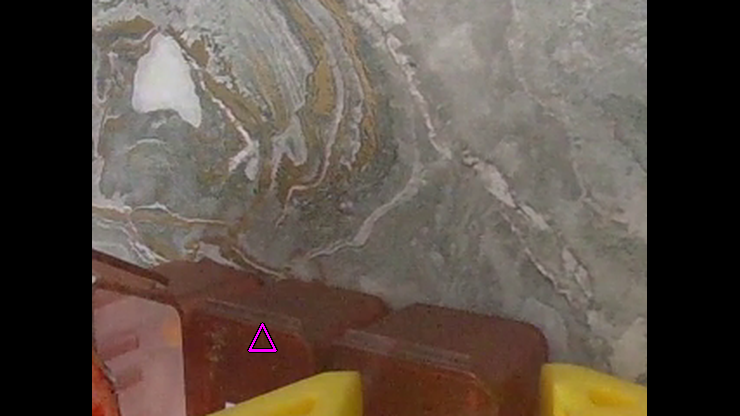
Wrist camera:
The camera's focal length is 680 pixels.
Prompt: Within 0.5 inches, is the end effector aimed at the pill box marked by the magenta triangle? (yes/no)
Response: no

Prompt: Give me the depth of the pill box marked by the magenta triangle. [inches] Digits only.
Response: 4.1

